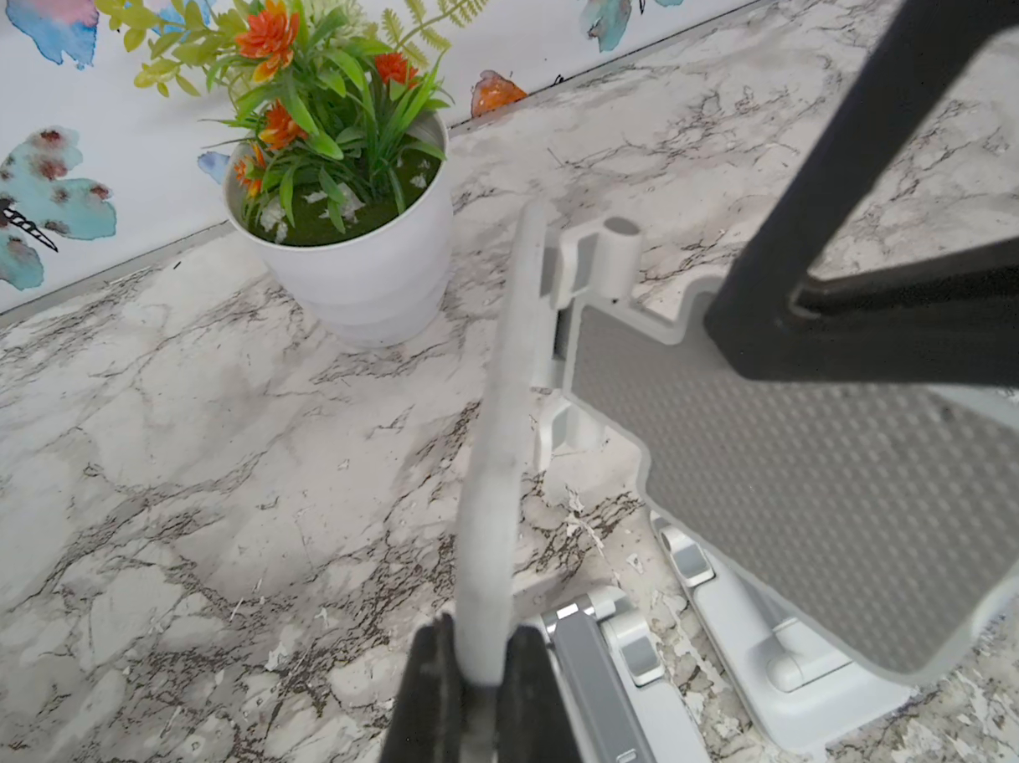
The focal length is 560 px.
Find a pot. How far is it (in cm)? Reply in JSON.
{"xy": [358, 269], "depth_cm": 29.7}
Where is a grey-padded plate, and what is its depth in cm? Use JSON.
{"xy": [828, 504], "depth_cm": 8.5}
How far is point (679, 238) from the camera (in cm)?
40.3
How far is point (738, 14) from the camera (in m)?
0.541
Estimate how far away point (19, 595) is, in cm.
32.3
